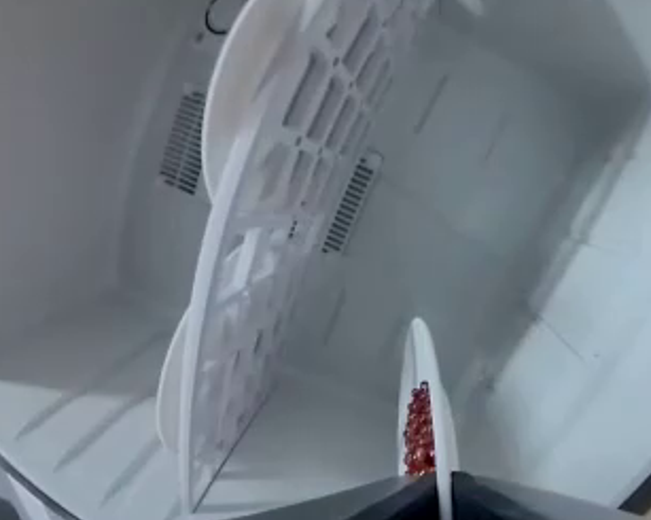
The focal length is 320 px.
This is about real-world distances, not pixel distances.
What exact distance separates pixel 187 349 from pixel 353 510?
9.4 centimetres

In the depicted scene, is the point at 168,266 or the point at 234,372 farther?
the point at 168,266

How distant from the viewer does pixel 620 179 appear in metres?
0.14

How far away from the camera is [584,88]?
176mm

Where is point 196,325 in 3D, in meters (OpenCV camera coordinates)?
(-0.052, 0.024, 0.132)

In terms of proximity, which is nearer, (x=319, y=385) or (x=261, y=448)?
(x=261, y=448)

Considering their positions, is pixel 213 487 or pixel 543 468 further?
pixel 213 487

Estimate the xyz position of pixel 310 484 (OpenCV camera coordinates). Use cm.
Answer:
(-2.2, 16.4, 21.4)

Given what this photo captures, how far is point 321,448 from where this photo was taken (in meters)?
0.25

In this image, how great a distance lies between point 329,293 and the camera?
0.992 ft

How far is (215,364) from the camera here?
0.523ft

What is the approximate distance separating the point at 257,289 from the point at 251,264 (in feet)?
0.09

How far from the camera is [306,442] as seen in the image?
0.25 metres

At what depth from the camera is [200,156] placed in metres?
0.31

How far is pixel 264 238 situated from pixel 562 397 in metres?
0.17

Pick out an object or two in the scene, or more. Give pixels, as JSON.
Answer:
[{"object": "plate", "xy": [423, 404]}]

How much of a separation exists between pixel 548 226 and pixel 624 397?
17.0 cm

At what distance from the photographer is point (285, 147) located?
138 mm
